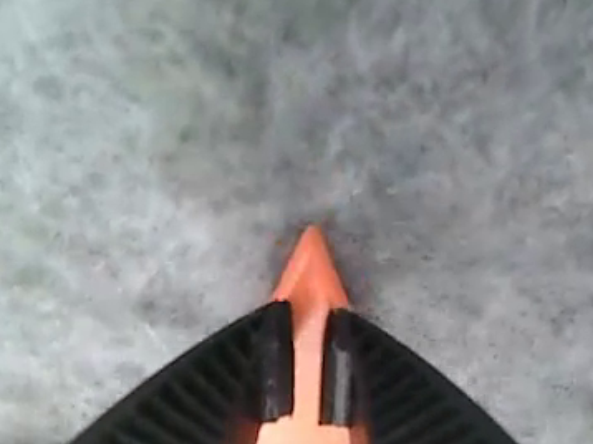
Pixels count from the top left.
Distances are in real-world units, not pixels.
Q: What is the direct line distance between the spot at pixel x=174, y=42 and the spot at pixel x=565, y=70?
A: 5.8 cm
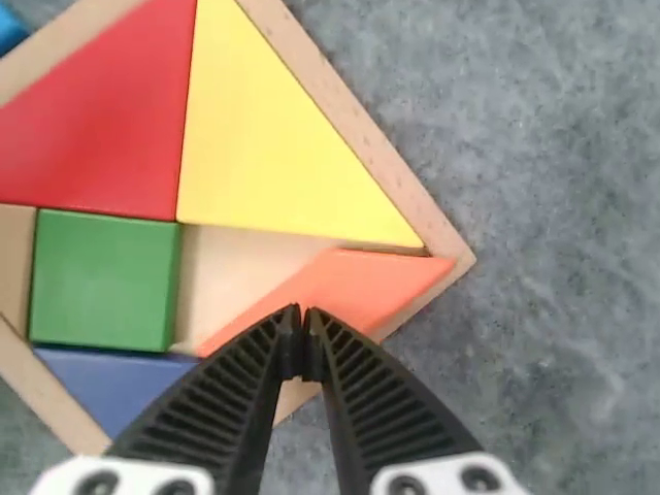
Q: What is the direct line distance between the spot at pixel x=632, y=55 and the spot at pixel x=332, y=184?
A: 10.1 cm
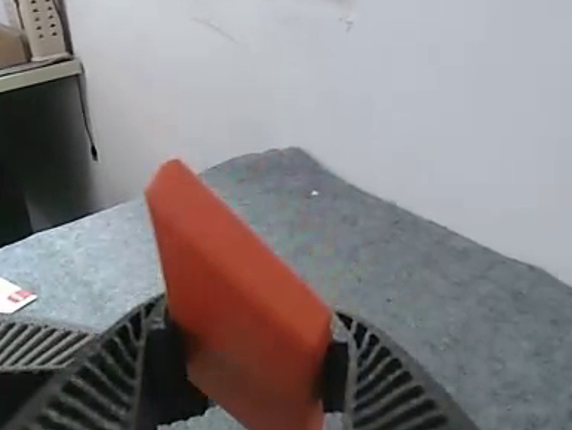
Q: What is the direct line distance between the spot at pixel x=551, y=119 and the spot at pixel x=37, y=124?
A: 150.0 cm
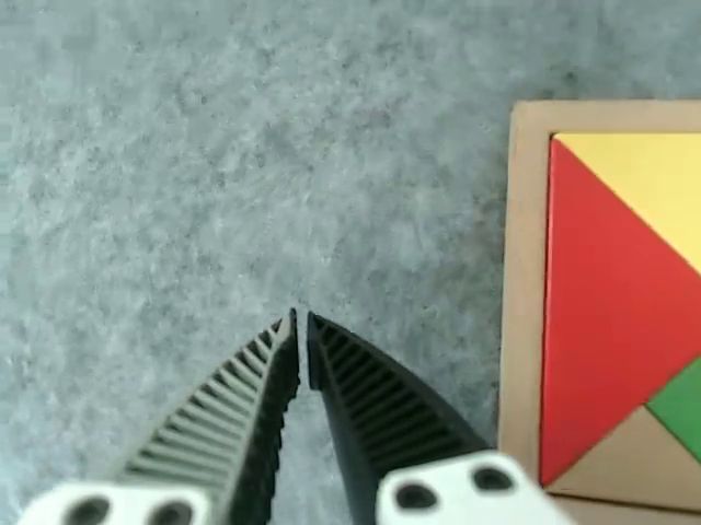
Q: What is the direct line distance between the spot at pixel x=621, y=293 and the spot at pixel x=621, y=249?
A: 1.2 cm
